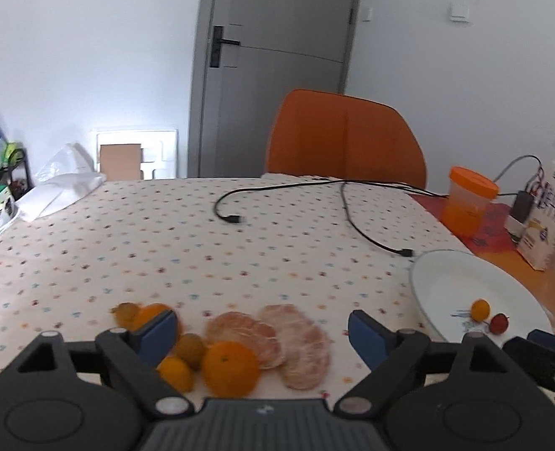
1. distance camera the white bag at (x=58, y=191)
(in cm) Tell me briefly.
In camera coordinates, the white bag at (x=58, y=191) has a depth of 37.6 centimetres.
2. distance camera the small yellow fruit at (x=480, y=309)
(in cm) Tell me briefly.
In camera coordinates, the small yellow fruit at (x=480, y=309) has a depth of 29.5 centimetres.
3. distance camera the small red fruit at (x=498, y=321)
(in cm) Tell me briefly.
In camera coordinates, the small red fruit at (x=498, y=321) has a depth of 27.6 centimetres.
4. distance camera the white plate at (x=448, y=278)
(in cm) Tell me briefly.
In camera coordinates, the white plate at (x=448, y=278) has a depth of 34.8 centimetres.
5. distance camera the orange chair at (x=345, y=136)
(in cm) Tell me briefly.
In camera coordinates, the orange chair at (x=345, y=136) has a depth of 83.4 centimetres.
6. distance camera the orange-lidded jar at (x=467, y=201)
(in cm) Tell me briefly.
In camera coordinates, the orange-lidded jar at (x=467, y=201) has a depth of 48.3 centimetres.
